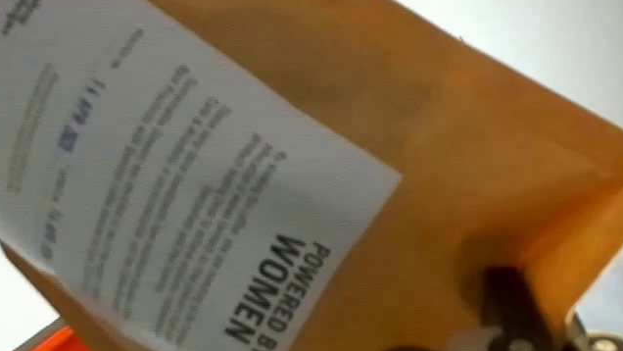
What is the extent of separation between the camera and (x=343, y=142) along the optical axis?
0.162 m

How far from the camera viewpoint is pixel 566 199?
0.152 metres

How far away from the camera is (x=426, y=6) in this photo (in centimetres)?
146.7

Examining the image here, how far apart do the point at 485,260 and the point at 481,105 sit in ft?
0.113

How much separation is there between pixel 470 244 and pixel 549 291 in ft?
0.067

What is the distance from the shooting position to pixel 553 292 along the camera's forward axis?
0.471 feet

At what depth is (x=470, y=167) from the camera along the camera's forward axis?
156 mm

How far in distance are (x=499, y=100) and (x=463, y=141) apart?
0.039 ft

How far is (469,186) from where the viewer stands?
156 mm

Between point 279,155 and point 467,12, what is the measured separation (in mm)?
1432

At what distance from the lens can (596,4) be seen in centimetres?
176.8

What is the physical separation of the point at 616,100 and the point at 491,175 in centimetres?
157.2

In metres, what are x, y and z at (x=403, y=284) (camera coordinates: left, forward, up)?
(-0.021, 0.159, -0.025)

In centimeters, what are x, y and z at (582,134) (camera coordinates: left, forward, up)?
(-5.8, 15.1, 0.9)

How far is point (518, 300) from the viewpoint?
14.3 centimetres

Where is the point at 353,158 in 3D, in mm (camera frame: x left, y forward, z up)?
(-9, 161, 4)

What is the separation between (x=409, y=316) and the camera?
0.159m
